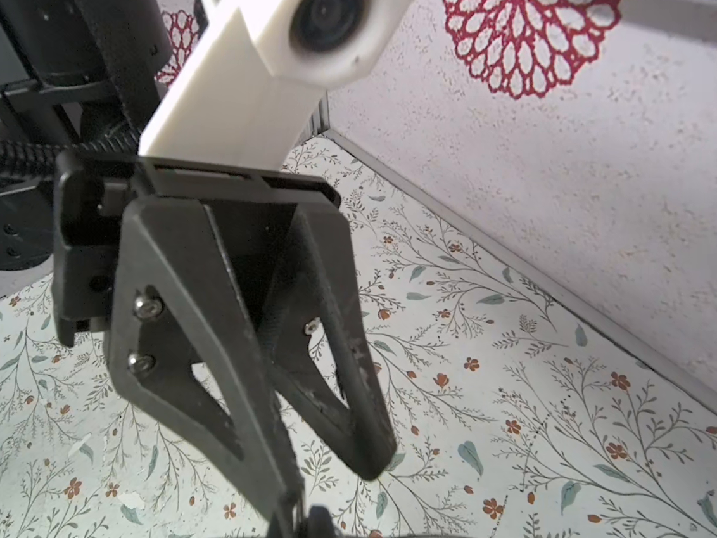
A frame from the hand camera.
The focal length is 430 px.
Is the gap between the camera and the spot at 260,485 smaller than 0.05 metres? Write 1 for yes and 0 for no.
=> 0
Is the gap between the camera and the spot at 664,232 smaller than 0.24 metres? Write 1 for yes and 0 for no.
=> 0
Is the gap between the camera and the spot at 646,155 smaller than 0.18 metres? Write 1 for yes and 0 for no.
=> 0
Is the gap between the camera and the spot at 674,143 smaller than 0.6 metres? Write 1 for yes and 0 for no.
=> 1
